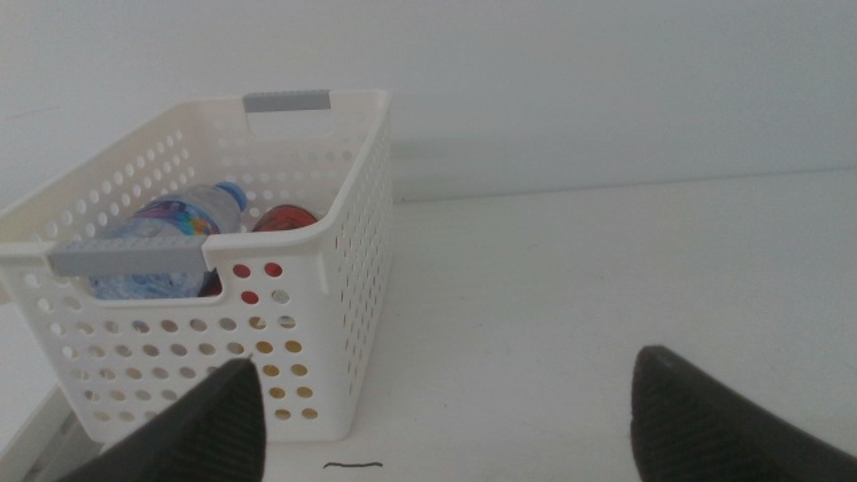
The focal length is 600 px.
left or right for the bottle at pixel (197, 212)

left

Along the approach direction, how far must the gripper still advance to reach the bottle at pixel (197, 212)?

27.6 centimeters

